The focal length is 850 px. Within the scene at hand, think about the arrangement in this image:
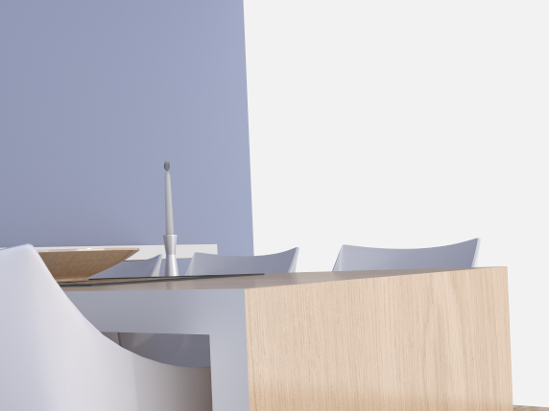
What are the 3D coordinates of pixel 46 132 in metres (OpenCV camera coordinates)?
(-1.03, -0.33, 3.88)

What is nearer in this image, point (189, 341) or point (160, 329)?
point (160, 329)

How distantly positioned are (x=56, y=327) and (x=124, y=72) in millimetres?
3308

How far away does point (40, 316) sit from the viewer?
1.12 m

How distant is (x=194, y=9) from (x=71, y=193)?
4.60 feet

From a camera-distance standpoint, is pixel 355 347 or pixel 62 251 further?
pixel 62 251

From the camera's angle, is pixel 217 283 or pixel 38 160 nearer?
pixel 217 283

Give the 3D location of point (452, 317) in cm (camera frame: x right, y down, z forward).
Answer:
(37, 23, 175)

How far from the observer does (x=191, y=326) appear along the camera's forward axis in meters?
1.26

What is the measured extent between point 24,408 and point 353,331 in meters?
0.56

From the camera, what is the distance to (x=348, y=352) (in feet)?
4.64

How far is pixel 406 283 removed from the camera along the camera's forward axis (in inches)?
62.8

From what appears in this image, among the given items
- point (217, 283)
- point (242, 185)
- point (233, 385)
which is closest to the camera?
point (233, 385)

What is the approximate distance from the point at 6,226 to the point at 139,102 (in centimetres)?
105

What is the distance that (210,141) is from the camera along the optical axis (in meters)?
4.81

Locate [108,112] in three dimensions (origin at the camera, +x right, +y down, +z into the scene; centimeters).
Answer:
(-81, -45, 420)

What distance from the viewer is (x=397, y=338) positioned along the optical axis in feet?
5.10

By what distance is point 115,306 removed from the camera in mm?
1355

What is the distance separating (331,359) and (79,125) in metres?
2.92

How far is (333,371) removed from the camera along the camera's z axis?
1.37 meters

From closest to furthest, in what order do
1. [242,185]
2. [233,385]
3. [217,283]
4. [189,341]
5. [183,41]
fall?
[233,385] → [217,283] → [189,341] → [183,41] → [242,185]

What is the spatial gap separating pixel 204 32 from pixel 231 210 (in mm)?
1011

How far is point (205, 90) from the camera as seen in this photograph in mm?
4805
